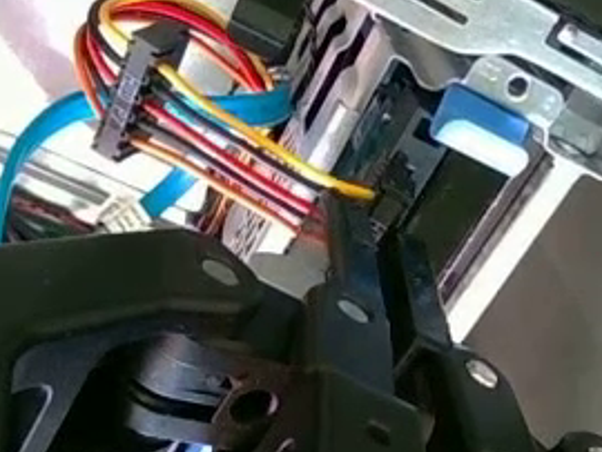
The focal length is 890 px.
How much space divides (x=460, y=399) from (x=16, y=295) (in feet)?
0.195

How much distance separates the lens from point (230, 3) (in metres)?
0.299

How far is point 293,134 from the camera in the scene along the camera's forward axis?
20.1 cm

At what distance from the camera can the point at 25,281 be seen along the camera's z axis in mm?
92

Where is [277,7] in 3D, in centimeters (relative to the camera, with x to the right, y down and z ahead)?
(-0.3, -3.1, 13.2)

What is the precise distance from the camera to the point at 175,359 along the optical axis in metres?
0.109

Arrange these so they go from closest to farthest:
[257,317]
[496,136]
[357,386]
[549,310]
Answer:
[357,386] < [257,317] < [496,136] < [549,310]

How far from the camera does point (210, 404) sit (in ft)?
0.369

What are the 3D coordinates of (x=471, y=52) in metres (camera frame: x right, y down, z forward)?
(0.026, -0.026, 0.136)

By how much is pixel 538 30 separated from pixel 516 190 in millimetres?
37

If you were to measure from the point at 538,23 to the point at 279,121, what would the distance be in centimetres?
8.6

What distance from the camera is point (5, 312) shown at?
0.086 m

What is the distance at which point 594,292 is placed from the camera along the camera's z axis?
0.788ft

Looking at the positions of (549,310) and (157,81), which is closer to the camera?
(157,81)

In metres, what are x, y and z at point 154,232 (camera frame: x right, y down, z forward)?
(-0.019, 0.001, 0.115)

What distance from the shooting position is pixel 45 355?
0.287ft

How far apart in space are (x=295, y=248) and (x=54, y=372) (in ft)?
0.236

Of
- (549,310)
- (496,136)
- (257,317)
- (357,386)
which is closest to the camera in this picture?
(357,386)

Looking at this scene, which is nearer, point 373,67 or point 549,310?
point 373,67

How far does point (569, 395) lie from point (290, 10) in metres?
0.141

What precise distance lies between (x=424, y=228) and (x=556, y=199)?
0.080 feet

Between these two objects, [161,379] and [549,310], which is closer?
[161,379]

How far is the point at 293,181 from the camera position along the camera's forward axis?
156 mm
